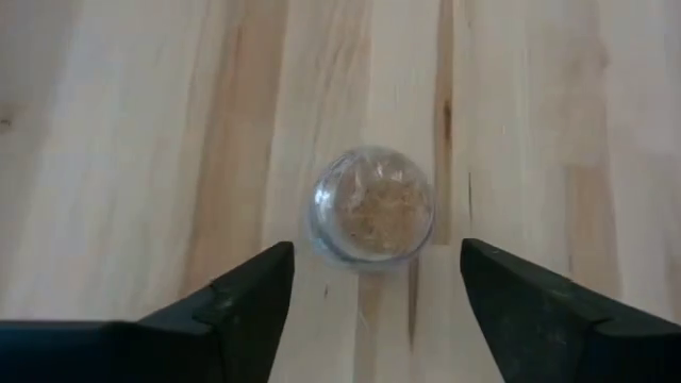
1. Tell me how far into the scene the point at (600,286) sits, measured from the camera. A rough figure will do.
Roughly 7 inches.
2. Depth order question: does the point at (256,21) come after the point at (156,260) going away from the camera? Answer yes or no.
Yes.
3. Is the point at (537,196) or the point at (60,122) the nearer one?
The point at (60,122).
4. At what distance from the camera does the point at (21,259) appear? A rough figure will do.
Roughly 5 inches.
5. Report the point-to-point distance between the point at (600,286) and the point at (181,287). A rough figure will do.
Roughly 8 inches.
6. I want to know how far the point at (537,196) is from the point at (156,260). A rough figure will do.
Roughly 7 inches.
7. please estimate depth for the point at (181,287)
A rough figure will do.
Roughly 6 inches.
